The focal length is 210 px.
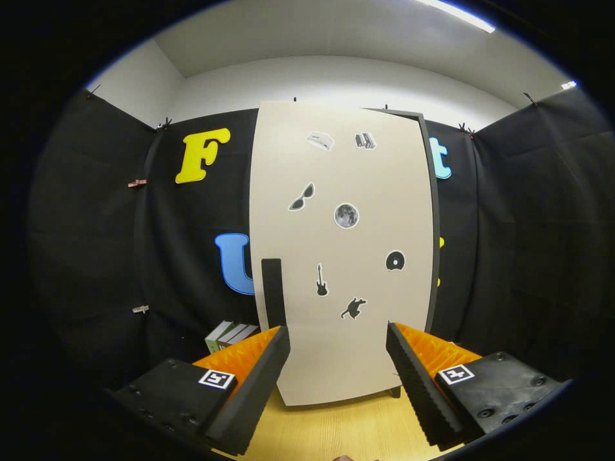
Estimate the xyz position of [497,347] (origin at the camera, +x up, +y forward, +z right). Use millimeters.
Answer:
(-765, 635, 1044)

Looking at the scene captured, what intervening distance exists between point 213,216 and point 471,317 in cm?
158.0

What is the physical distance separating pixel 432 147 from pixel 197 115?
4.395ft

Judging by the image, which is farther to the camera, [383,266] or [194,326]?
[194,326]

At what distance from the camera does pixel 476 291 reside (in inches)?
37.02

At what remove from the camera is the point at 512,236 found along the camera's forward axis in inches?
27.73

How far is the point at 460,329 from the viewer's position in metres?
1.007

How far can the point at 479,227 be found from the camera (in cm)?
96.6

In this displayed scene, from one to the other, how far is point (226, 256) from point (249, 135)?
58.7cm

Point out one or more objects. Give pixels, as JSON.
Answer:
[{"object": "wooden counter", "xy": [337, 427]}, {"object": "dark vertical handle", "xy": [273, 291]}, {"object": "cabinet door", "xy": [340, 256]}]

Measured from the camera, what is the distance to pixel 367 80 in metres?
0.971

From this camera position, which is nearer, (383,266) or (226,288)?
(383,266)

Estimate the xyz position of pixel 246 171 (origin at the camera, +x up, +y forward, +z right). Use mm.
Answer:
(277, 812, -255)

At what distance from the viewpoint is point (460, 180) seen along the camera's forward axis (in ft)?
3.182

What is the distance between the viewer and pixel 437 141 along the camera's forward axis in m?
0.963

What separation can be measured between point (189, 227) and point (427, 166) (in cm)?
87.4

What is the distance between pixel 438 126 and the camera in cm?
97.5

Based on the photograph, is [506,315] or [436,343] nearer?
[436,343]
